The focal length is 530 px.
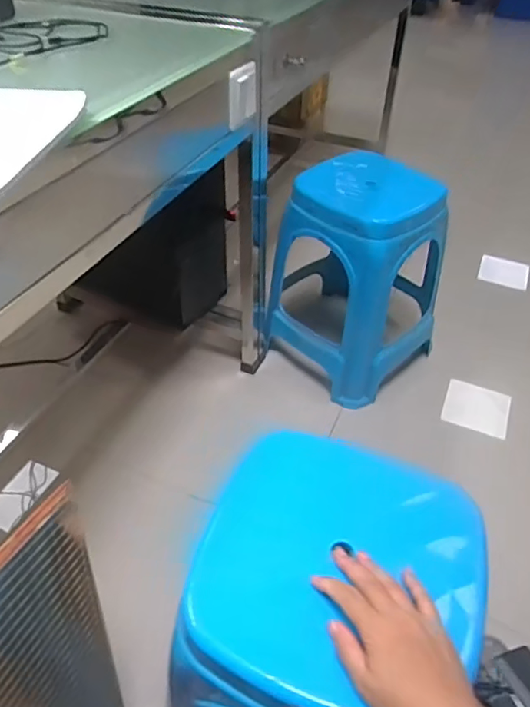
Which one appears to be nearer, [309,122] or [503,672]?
[503,672]

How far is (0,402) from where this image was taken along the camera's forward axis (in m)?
1.19

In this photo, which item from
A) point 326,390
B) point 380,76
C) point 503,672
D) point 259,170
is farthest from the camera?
point 380,76

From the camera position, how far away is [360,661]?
1.428 ft

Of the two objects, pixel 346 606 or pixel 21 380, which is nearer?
pixel 346 606

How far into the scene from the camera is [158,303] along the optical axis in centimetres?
124.5

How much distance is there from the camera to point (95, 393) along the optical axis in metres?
1.25

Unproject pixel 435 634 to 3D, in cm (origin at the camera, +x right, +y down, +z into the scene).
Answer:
(14.6, 24.0, 45.5)

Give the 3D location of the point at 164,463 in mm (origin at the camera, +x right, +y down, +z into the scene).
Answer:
(-213, 234, 1128)

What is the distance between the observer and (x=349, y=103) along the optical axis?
2.10m

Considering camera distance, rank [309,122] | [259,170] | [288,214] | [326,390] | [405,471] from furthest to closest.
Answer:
[309,122] > [326,390] > [288,214] > [259,170] > [405,471]

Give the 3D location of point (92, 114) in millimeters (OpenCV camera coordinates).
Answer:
(-179, -248, 551)

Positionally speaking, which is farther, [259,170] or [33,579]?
[259,170]

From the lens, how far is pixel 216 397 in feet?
4.36

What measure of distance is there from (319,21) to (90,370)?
0.89m

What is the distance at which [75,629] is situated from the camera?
0.55 meters

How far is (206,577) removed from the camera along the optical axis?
1.669 ft

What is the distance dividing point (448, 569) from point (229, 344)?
37.33 inches

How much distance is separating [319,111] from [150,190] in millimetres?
1775

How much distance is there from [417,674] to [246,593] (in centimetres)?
16.5

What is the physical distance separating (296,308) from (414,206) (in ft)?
1.99

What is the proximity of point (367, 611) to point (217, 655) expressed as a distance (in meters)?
0.14

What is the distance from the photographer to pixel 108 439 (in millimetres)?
1227
